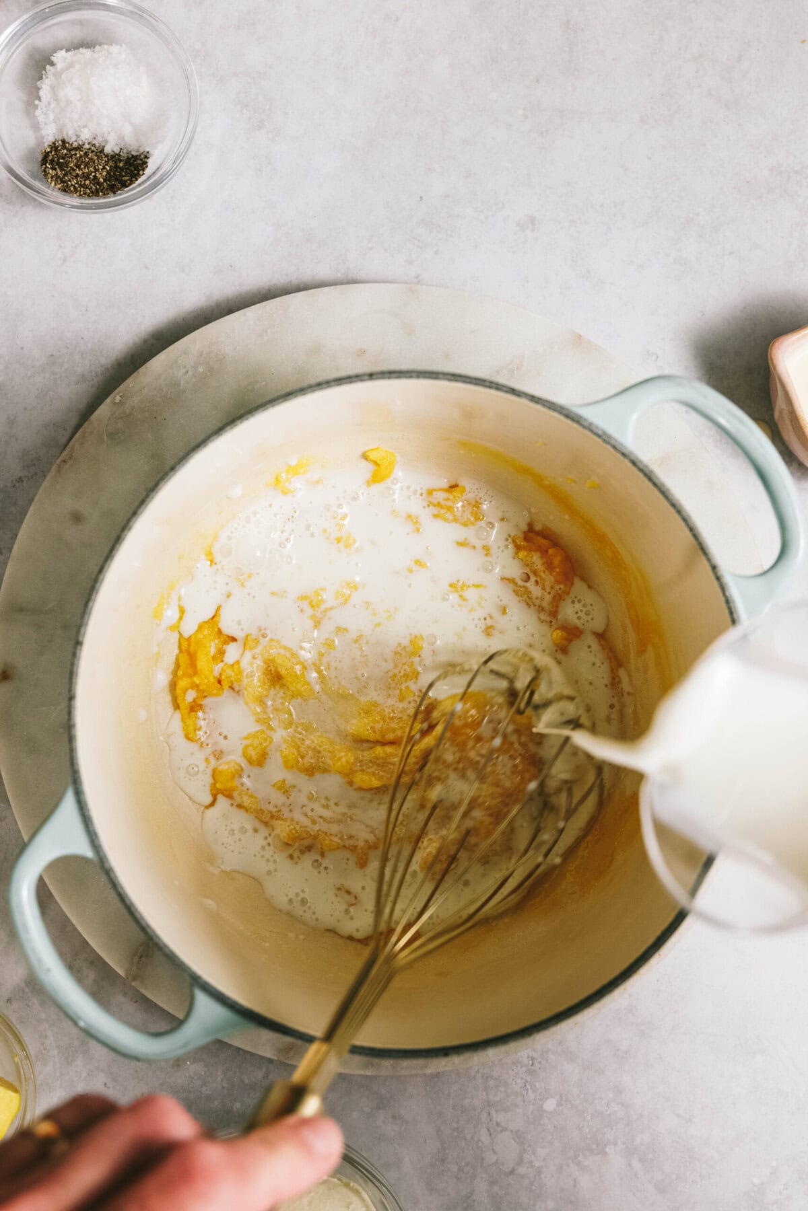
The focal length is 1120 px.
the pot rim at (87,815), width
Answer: 23.5 centimetres
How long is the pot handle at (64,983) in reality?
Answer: 8.5 centimetres
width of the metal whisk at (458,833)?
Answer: 6.8 centimetres
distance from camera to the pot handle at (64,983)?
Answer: 37.2 centimetres
